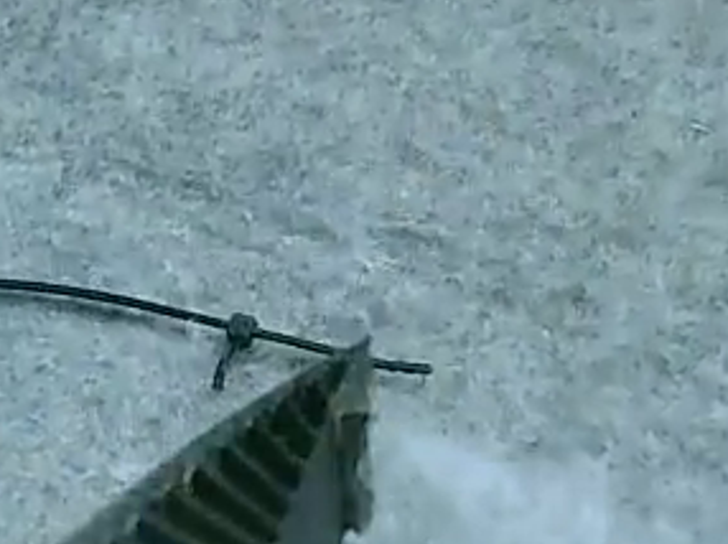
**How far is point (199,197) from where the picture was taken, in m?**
0.217

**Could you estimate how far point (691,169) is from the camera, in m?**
0.209

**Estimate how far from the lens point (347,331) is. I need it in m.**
0.206

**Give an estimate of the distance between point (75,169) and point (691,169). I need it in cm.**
11.6

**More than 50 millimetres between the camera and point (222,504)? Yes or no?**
Yes

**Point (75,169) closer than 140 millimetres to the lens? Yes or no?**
No

